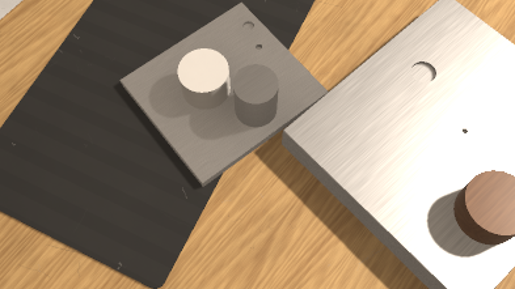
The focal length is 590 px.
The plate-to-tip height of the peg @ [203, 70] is 3 centimetres.
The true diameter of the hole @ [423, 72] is 2 centimetres.
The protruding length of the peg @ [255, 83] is 4 centimetres.
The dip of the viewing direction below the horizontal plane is 66 degrees.
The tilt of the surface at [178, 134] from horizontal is 0 degrees.
